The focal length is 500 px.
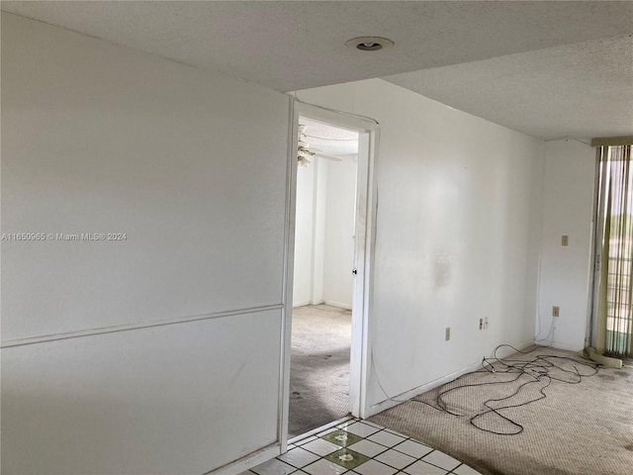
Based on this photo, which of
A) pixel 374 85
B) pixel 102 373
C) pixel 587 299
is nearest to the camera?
pixel 102 373

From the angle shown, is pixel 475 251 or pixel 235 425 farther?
pixel 475 251

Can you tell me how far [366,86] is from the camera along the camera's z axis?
3320 mm

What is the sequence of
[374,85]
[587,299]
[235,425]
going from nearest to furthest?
[235,425], [374,85], [587,299]

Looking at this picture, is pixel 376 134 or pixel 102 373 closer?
pixel 102 373

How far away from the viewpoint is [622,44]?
8.51 feet

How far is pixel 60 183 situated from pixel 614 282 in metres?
5.29

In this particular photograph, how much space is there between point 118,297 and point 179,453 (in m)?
0.83

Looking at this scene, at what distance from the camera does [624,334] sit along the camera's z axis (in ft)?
16.8

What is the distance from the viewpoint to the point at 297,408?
355cm

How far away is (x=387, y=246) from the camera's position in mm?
3547

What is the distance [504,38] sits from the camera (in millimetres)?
1755

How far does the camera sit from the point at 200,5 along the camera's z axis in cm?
159

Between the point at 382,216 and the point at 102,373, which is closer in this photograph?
the point at 102,373

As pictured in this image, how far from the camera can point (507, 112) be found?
13.9ft

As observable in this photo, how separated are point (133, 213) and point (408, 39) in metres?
1.32

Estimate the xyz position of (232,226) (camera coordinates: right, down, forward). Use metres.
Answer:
(-0.43, -0.06, 2.52)

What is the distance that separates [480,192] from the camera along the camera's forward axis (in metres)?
4.50

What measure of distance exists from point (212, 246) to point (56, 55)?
1037 millimetres

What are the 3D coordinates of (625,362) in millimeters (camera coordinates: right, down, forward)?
(3156, 1278, 5062)

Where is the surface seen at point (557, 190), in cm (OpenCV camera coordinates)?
(272, -53, 559)

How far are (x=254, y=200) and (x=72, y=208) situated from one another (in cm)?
94

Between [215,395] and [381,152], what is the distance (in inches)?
76.0
